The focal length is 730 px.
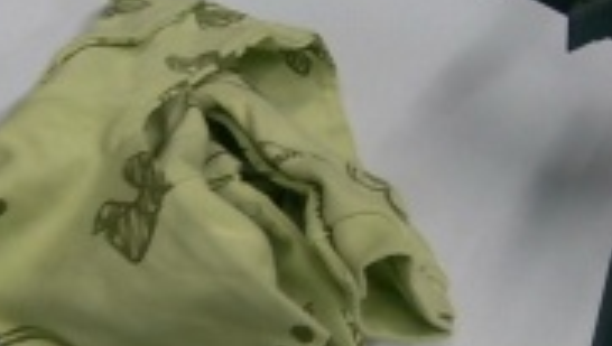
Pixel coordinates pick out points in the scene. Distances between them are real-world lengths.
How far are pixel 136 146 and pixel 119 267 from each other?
0.157ft

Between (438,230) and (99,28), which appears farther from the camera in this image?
(438,230)

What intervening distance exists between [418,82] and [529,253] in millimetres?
121

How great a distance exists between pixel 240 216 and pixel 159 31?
0.443 ft

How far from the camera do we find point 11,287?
9.38 inches

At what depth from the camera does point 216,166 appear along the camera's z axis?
28.6cm

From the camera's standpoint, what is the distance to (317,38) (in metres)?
0.375

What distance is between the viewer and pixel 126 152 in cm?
25.7

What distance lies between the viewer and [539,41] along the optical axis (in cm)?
51.7

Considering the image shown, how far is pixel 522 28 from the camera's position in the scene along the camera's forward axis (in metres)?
0.524

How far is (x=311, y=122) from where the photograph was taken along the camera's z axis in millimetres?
378

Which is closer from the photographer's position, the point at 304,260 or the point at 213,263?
the point at 213,263

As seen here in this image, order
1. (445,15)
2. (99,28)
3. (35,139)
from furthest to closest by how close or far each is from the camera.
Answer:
(445,15), (99,28), (35,139)

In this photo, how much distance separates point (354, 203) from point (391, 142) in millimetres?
144

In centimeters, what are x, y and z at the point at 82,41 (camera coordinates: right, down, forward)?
(-9.4, -5.6, 30.0)

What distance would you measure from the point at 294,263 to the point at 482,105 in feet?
0.727

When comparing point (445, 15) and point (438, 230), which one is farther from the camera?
point (445, 15)

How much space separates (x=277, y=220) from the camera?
10.87 inches

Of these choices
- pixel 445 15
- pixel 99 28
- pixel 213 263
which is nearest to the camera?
pixel 213 263

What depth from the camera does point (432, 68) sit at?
1.515 ft

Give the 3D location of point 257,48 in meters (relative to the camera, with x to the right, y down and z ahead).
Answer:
(-0.025, -0.060, 0.360)

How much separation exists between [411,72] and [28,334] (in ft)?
0.940

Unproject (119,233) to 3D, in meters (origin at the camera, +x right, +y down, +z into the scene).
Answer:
(-0.062, 0.020, 0.234)
